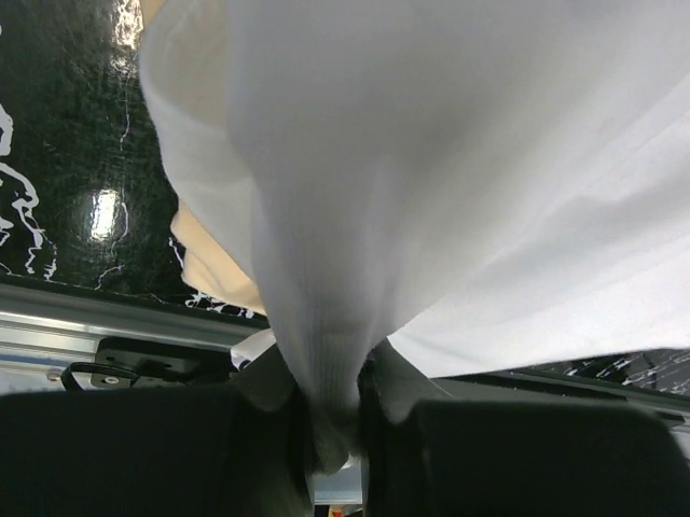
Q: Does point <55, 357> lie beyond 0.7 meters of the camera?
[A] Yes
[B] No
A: B
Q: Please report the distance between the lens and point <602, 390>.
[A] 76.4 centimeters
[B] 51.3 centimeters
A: B
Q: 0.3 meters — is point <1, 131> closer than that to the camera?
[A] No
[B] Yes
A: B
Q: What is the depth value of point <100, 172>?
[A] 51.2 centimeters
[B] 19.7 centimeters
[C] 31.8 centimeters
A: B
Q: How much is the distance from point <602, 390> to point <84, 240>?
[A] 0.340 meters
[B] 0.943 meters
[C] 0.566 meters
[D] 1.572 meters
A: C
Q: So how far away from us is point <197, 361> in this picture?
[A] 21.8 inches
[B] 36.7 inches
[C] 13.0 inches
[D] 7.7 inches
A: C
